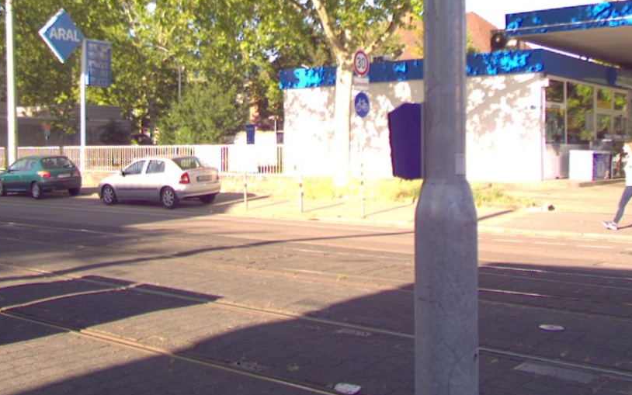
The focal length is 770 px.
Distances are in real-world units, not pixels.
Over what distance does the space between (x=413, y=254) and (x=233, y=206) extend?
11.7 meters

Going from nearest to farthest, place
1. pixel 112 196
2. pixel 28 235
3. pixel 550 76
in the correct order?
pixel 28 235, pixel 112 196, pixel 550 76

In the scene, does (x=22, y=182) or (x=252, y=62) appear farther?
(x=252, y=62)

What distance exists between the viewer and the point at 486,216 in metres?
17.6

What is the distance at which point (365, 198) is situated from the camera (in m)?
20.8

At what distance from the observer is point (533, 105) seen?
2351cm

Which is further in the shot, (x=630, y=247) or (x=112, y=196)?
(x=112, y=196)

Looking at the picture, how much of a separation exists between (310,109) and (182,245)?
17.7 m

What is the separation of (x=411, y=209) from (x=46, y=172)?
12.7 meters

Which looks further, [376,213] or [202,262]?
[376,213]

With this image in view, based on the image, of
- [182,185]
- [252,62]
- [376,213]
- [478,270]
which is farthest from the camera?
[252,62]

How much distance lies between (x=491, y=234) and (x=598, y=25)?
9750 mm

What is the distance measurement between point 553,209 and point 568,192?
3.38 m

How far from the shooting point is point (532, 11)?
906 inches

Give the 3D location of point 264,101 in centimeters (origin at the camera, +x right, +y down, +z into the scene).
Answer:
(-475, -846, 6968)

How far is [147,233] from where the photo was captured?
1284 centimetres

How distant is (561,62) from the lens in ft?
80.1

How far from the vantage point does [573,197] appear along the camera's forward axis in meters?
20.2

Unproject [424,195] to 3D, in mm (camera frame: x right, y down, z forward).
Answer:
(2685, -58, 20000)

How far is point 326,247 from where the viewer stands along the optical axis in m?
11.0

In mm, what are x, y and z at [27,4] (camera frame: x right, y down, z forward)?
(-13752, -8924, 35251)

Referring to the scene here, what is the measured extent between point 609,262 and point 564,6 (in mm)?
14521

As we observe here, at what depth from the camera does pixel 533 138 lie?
2356 cm
